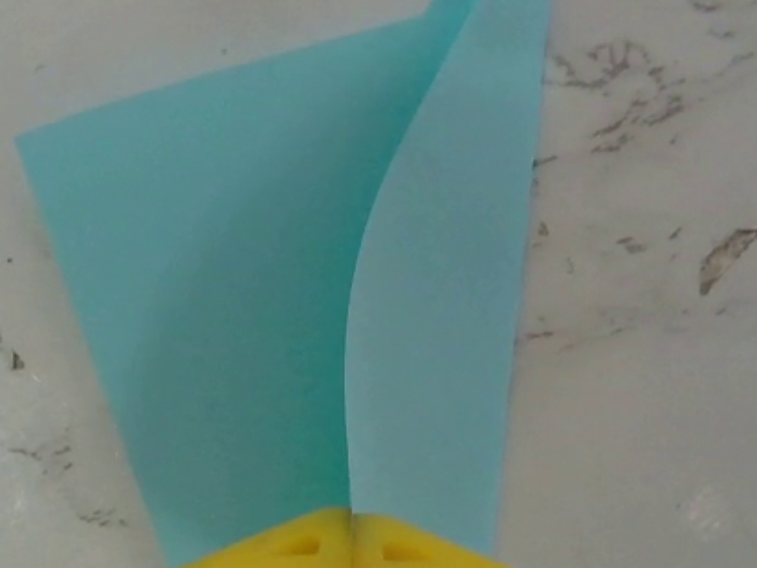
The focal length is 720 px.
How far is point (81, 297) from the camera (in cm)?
11.0
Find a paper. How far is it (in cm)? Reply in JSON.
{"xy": [208, 204], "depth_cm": 11.1}
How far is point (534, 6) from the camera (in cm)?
11.6
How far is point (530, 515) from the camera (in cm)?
11.9
